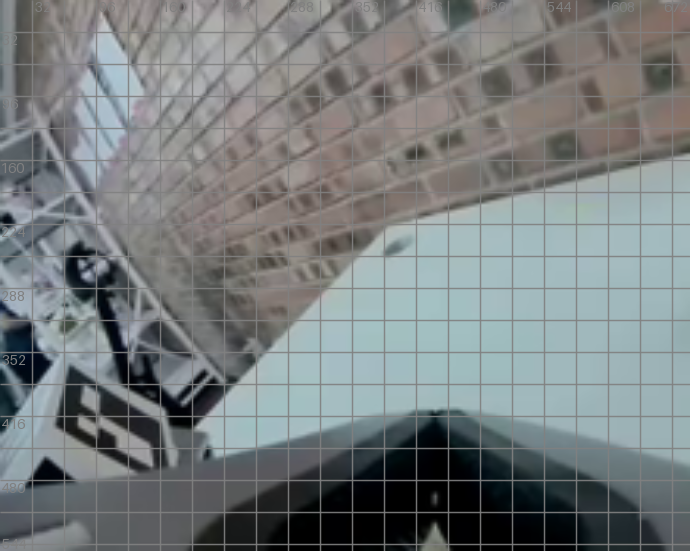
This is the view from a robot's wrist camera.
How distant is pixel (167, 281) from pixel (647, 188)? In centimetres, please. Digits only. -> 212
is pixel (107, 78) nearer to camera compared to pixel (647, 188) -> Nope
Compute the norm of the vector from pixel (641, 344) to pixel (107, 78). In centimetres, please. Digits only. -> 158
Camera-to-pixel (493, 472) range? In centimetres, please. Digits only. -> 8
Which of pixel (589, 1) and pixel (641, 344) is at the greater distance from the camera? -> pixel (589, 1)
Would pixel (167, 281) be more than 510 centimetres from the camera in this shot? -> Nope
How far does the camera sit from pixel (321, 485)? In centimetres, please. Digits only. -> 8
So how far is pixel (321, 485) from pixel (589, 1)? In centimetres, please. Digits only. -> 52
